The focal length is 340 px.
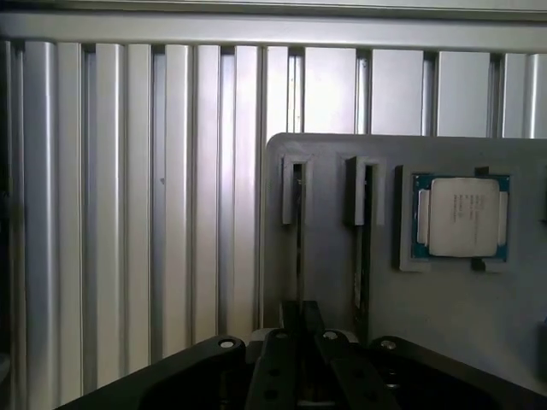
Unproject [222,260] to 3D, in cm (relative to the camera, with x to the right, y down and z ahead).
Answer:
(-3.0, 3.1, 20.1)

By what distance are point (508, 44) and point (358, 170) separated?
5.05 inches

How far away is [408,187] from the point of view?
7.09 inches

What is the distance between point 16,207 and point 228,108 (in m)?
0.14

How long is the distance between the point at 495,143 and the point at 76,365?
0.28 m

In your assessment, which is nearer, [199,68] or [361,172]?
[361,172]

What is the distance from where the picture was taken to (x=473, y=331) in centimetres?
19.3

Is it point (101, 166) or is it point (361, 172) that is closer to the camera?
point (361, 172)

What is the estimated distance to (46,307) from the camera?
19.7 cm

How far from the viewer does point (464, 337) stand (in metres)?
0.19

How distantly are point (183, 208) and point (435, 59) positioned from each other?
0.17 m

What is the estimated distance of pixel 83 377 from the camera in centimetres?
19.8

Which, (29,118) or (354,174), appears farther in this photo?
(29,118)

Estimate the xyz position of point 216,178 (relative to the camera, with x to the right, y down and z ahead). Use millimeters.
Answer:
(-33, -18, 198)

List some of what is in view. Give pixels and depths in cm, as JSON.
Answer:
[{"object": "ram", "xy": [299, 222], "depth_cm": 18.4}, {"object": "processor chip", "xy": [461, 218], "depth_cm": 17.8}]

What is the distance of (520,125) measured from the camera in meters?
0.20

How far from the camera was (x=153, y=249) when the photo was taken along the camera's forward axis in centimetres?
20.0

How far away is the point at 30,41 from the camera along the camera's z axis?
19.3 centimetres
